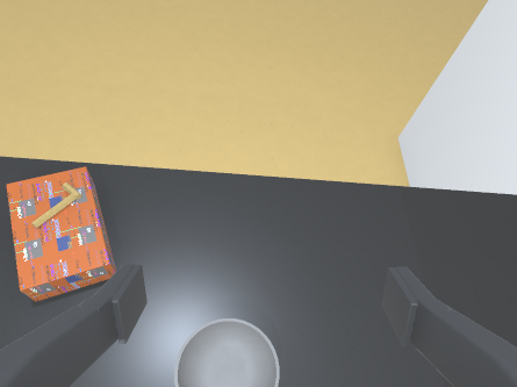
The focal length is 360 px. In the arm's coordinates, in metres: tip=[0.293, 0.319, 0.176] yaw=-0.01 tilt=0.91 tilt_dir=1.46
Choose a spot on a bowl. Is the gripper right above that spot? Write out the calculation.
Bowl: pixel (227, 373)
Spot straight below the gripper: (230, 370)
Gap right in the picture ~ -0.003 m
Gap up in the picture ~ -0.002 m
Picture right, in the arm's axes = (cos(yaw), sin(yaw)) = (cos(-0.01), sin(-0.01)) = (1.000, -0.010)
Picture up, in the arm's axes = (-sin(yaw), cos(yaw)) = (0.010, 1.000)
Move = gap right * picture right + gap up * picture up = -0.003 * (1.000, -0.010) + (-0.002) * (0.010, 1.000) = (-0.003, -0.002) m
New position = tip + move = (0.293, 0.319) + (-0.003, -0.002) = (0.290, 0.317) m
Length of the move = sqrt((-0.003)**2 + (-0.002)**2) = 0.004 m
Lined up (within 0.02 m)? 0.004 < 0.02, so yes
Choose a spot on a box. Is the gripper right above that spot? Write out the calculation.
Box: pixel (60, 238)
Spot straight below the gripper: (230, 370)
Gap right in the picture ~ -0.179 m
Gap up in the picture ~ 0.117 m
Picture right, in the arm's axes = (cos(yaw), sin(yaw)) = (cos(-0.01), sin(-0.01)) = (1.000, -0.010)
Picture up, in the arm's axes = (-sin(yaw), cos(yaw)) = (0.010, 1.000)
Move = gap right * picture right + gap up * picture up = -0.179 * (1.000, -0.010) + 0.117 * (0.010, 1.000) = (-0.178, 0.119) m
New position = tip + move = (0.293, 0.319) + (-0.178, 0.119) = (0.115, 0.438) m
Length of the move = sqrt((-0.178)**2 + 0.119**2) = 0.214 m
Lined up (within 0.02 m)? 0.214 >= 0.02, so no
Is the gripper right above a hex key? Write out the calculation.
Hex key: pixel (58, 206)
Spot straight below the gripper: (230, 370)
Gap right in the picture ~ -0.189 m
Gap up in the picture ~ 0.151 m
Picture right, in the arm's axes = (cos(yaw), sin(yaw)) = (cos(-0.01), sin(-0.01)) = (1.000, -0.010)
Picture up, in the arm's axes = (-sin(yaw), cos(yaw)) = (0.010, 1.000)
Move = gap right * picture right + gap up * picture up = -0.189 * (1.000, -0.010) + 0.151 * (0.010, 1.000) = (-0.187, 0.153) m
New position = tip + move = (0.293, 0.319) + (-0.187, 0.153) = (0.106, 0.472) m
Length of the move = sqrt((-0.187)**2 + 0.153**2) = 0.242 m
Lined up (within 0.02 m)? 0.242 >= 0.02, so no
